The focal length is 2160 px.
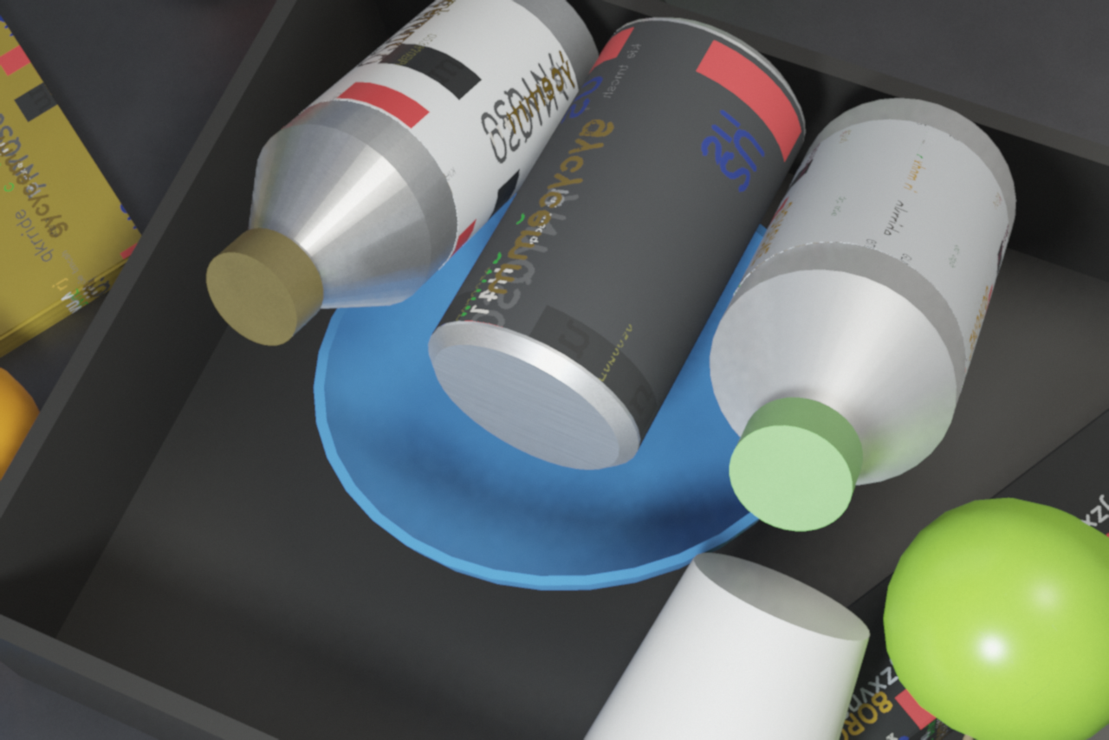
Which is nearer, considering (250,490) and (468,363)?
(468,363)

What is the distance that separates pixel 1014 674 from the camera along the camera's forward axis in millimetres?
545

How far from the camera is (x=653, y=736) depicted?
0.56 metres

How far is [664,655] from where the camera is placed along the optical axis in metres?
0.57

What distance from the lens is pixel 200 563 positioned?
0.69 meters

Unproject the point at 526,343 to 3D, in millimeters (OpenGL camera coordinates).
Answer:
(-7, 7, -575)

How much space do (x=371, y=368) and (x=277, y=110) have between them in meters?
0.10

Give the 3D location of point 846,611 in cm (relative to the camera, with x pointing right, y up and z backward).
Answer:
(8.0, -6.6, -59.1)

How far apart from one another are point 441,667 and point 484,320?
13.8cm

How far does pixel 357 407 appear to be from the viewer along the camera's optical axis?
0.65 m

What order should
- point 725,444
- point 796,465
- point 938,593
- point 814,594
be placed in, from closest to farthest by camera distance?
point 796,465, point 938,593, point 814,594, point 725,444

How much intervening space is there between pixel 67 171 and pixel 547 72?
19.5 cm

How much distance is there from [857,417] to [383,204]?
0.499 feet

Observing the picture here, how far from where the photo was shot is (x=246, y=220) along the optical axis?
27.95 inches

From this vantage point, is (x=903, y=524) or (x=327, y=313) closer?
(x=903, y=524)

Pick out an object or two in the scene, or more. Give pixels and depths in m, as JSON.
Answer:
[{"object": "bottle", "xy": [861, 308], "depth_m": 0.532}]

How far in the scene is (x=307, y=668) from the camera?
67.4cm

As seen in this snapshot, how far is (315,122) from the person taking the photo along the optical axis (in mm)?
605
